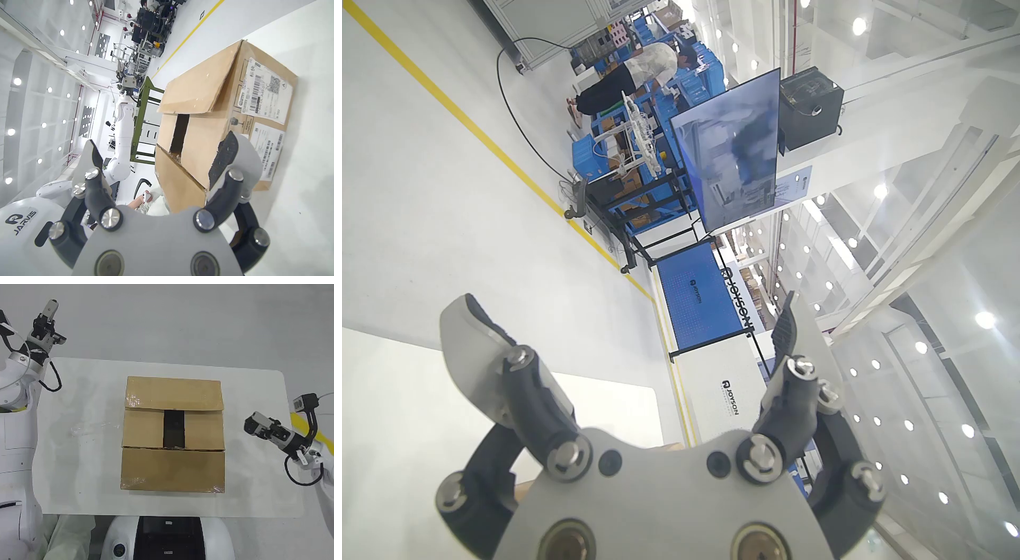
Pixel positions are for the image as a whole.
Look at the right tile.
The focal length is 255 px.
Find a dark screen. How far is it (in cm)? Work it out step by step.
Location: (733, 159)
Opposite edges: (686, 169), (776, 141)
Span in pixels = sqrt((776 - 686)**2 + (169 - 141)**2) = 94 px
Actual span ~ 79.6 cm
Depth = focal length * actual span / span in pixels = 255 * 79.6 / 94 = 215.9 cm
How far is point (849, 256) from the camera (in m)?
5.10
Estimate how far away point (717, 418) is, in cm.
292.5
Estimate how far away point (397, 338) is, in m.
0.71
